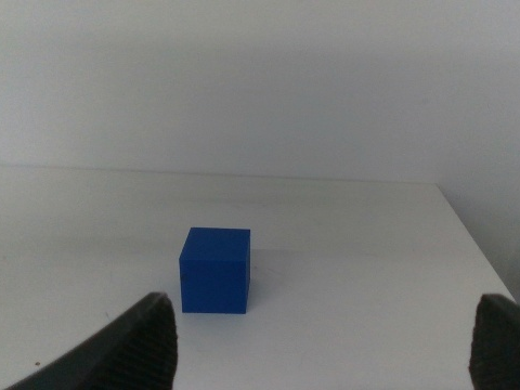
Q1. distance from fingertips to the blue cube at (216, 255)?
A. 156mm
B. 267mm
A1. B

